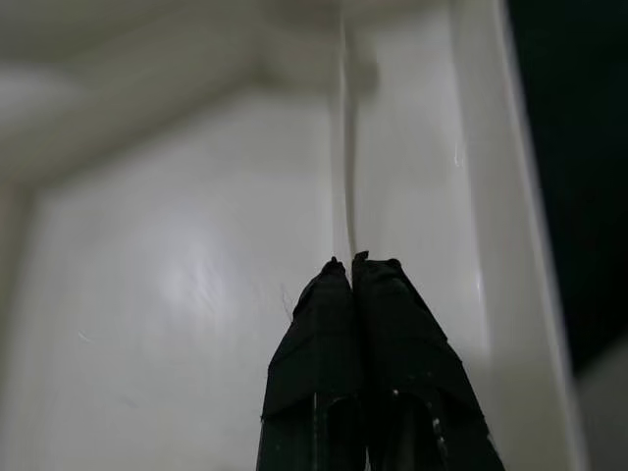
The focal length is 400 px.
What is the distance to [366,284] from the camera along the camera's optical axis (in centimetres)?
8.3

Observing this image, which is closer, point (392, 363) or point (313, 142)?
point (392, 363)

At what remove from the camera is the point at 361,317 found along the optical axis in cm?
7.7

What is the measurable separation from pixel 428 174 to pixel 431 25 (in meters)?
0.08

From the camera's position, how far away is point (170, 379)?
0.12 meters

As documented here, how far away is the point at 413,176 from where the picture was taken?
0.503 ft

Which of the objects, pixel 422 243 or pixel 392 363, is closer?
pixel 392 363

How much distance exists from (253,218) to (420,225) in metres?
0.06

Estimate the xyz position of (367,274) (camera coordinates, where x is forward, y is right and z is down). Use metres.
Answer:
(0.088, 0.012, 0.009)

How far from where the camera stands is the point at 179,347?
0.13 meters

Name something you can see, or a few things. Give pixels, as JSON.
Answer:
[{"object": "rib", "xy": [343, 147]}]

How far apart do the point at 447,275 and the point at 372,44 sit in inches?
4.17

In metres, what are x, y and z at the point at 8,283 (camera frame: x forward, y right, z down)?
(0.140, -0.108, 0.017)

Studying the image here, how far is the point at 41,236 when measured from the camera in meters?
0.15

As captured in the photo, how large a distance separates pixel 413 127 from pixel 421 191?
0.03 metres

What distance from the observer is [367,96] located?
6.49 inches

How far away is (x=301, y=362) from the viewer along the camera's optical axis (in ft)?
0.22

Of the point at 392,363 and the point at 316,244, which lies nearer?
the point at 392,363
